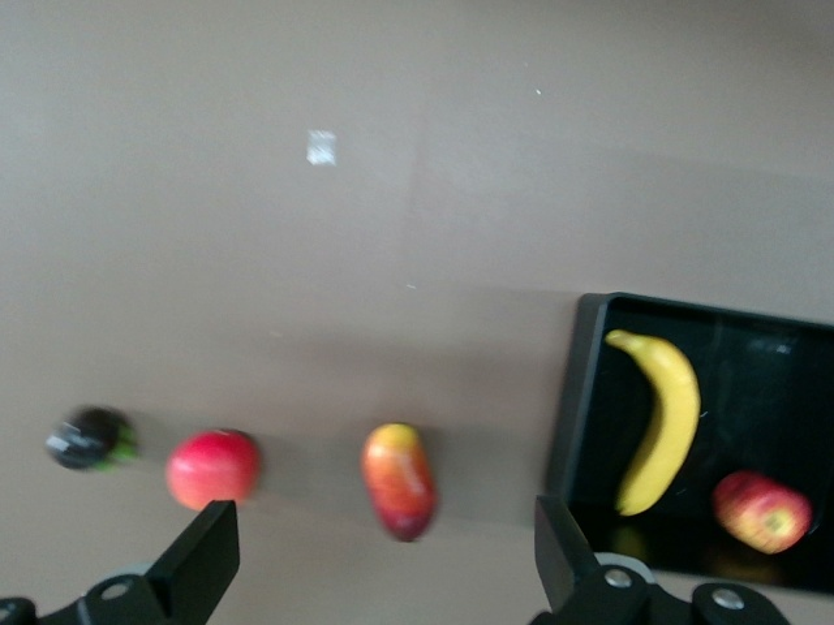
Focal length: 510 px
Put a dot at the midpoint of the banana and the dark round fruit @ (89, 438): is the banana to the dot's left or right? right
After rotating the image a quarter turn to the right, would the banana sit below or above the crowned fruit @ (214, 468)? below
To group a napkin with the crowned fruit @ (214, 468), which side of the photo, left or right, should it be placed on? left
